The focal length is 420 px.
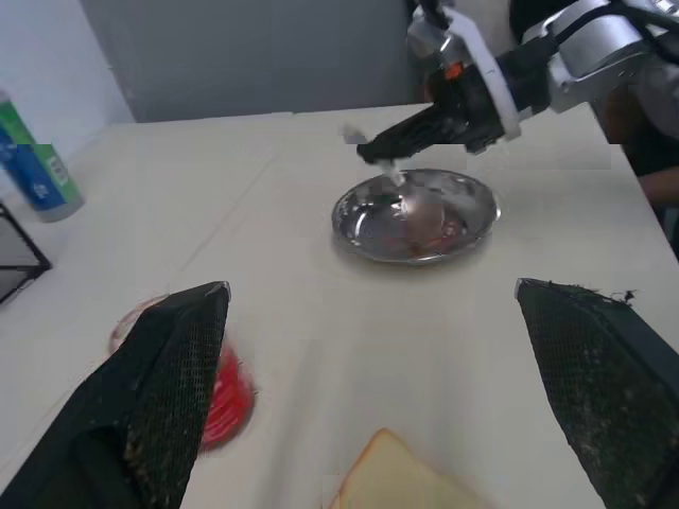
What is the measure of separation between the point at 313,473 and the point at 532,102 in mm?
278

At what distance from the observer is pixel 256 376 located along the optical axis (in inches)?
10.88

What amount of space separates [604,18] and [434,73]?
0.359ft

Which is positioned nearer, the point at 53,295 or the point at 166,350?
the point at 166,350

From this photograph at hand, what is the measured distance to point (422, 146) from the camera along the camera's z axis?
32.3cm

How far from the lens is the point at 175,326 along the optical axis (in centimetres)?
7.2

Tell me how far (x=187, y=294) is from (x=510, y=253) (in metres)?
0.293

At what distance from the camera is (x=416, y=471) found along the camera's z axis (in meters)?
0.204

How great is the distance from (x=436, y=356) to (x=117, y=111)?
0.807 metres

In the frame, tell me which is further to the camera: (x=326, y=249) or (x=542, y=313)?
(x=326, y=249)

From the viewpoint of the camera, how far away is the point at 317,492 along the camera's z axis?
214 mm

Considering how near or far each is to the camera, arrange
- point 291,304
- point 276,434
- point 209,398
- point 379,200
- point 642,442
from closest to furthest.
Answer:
point 642,442 < point 209,398 < point 276,434 < point 291,304 < point 379,200

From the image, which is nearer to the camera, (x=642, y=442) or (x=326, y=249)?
(x=642, y=442)

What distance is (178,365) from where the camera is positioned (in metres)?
0.071

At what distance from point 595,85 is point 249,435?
0.321m

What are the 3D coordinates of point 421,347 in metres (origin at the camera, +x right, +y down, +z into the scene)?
(0.053, 0.058, 0.277)

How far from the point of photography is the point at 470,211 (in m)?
0.361

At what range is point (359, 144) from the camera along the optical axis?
0.362m

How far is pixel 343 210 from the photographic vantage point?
0.381 m

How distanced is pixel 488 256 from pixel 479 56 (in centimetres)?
14.6

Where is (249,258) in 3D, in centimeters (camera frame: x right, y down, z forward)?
(-8.4, -0.1, 38.4)

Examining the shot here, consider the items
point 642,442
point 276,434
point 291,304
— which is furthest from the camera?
point 291,304

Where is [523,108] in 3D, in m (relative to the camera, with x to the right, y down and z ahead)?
(0.128, -0.106, 0.292)
